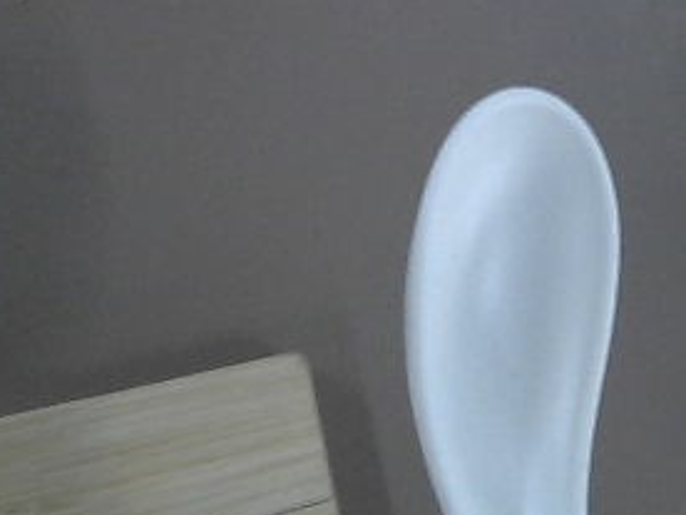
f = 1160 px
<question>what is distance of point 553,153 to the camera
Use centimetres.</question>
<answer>20.0</answer>
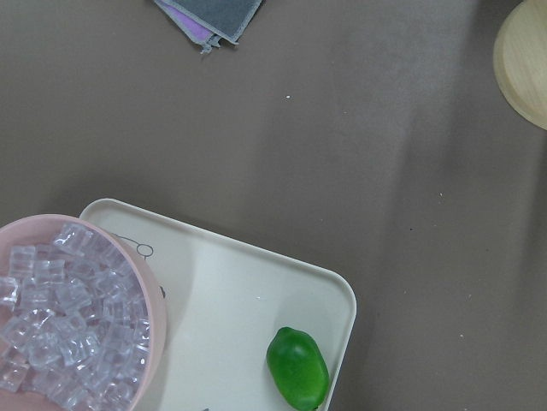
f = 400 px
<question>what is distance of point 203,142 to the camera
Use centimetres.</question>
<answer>42.5</answer>
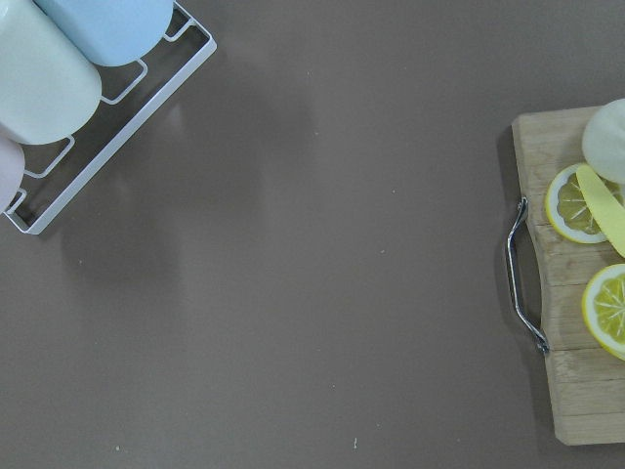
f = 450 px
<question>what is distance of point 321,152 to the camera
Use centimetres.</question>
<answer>36.9</answer>
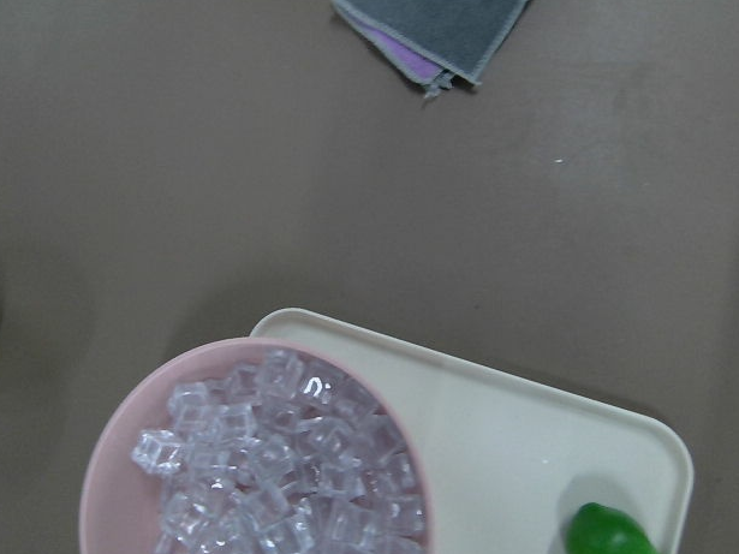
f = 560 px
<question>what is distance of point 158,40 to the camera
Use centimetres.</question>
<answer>46.6</answer>
